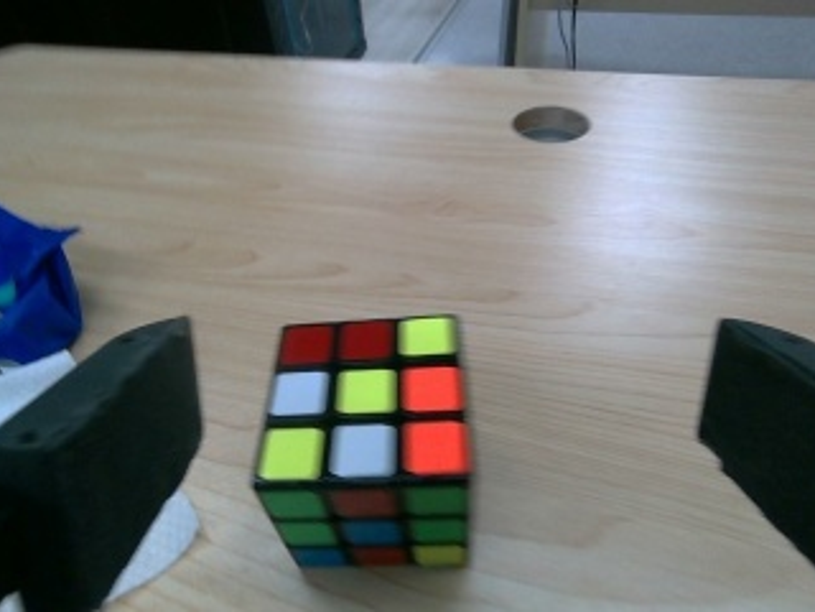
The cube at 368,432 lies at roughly 144 mm from the camera.
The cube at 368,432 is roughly 54 mm across.
